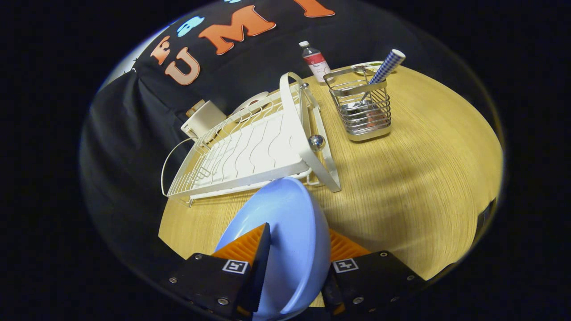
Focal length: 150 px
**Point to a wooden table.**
[415, 179]

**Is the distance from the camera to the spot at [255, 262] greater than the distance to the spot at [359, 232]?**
no

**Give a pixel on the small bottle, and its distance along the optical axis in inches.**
[314, 61], 12.0 inches

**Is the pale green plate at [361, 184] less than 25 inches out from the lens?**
I don't see the pale green plate anywhere in the frame.

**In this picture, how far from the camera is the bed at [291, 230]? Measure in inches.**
I can't find the bed in this picture.

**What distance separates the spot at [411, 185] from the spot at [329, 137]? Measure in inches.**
Taking depth into account, the spot at [411, 185] and the spot at [329, 137] are 6.1 inches apart.

